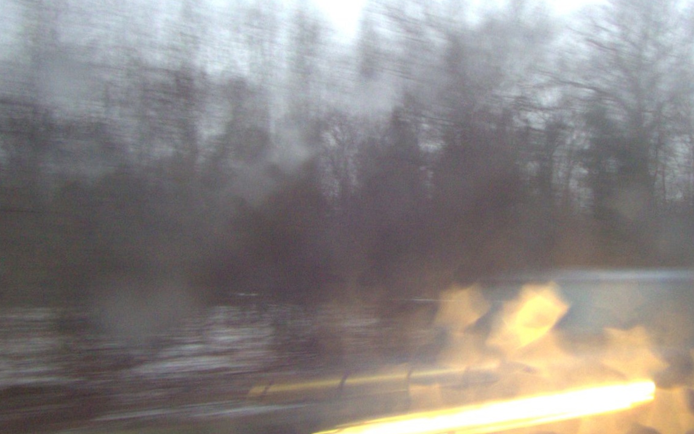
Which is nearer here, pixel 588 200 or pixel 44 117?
pixel 44 117

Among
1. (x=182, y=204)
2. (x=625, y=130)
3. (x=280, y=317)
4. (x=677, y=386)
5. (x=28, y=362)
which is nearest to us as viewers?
(x=677, y=386)

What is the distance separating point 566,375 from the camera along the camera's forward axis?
4080 millimetres

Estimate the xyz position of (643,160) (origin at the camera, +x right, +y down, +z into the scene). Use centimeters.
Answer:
(974, -180, 1919)

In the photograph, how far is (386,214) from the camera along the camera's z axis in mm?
13336

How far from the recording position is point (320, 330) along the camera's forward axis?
1213 cm

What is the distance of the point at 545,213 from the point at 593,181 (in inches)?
147

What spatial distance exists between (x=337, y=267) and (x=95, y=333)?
180 inches

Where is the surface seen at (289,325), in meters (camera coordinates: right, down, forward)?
(-1.16, 2.13, 12.17)

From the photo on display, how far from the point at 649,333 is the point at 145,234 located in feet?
33.7

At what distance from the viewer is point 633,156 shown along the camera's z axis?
19.1m

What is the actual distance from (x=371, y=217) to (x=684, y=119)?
10934 mm

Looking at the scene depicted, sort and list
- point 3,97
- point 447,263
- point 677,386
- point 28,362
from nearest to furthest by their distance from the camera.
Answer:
1. point 677,386
2. point 28,362
3. point 3,97
4. point 447,263

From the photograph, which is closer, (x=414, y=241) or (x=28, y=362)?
(x=28, y=362)

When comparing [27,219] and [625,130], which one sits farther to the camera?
[625,130]

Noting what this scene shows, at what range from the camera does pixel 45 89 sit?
9202 millimetres

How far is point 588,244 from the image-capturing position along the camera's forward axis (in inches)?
779

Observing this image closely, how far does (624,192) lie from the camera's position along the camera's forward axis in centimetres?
1934

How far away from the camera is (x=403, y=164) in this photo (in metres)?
13.1

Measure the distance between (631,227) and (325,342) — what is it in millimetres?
11379

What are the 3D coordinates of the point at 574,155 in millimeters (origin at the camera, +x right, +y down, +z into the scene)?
(7653, -1992, 19823)

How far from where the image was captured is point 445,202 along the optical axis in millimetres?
13321

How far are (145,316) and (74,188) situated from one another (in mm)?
2587
